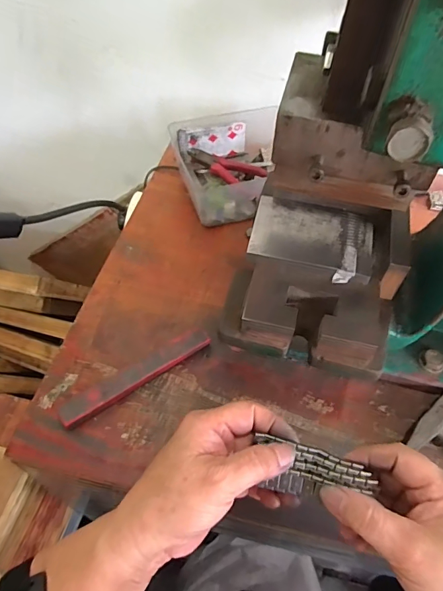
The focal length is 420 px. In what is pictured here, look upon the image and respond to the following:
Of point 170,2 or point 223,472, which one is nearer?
point 223,472

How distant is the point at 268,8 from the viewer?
1.626ft

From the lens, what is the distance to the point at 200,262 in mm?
486

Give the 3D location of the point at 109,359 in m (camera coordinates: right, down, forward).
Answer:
(-0.109, 0.063, 0.408)

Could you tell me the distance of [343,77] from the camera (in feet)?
0.79

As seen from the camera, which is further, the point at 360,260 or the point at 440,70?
the point at 360,260

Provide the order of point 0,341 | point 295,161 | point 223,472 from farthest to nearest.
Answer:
point 0,341
point 295,161
point 223,472

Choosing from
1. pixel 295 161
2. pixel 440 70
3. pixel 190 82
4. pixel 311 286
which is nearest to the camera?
pixel 440 70

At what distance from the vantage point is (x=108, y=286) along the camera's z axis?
1.502ft

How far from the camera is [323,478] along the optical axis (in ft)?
0.82

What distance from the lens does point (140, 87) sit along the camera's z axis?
617 mm

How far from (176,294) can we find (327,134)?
0.25 m

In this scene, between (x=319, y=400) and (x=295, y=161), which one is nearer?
(x=295, y=161)

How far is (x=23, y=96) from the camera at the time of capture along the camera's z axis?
0.68 m

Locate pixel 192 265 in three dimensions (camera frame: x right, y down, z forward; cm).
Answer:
(-3.3, -3.3, 48.4)

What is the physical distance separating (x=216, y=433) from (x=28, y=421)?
202 millimetres

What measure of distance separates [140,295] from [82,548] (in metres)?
0.27

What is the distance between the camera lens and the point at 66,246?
2.975 ft

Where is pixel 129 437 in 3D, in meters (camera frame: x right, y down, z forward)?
(-0.079, 0.124, 0.356)

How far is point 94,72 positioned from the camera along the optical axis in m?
0.62

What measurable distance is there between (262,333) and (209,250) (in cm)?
19.8

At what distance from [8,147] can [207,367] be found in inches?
24.07

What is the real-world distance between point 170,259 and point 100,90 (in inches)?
12.35
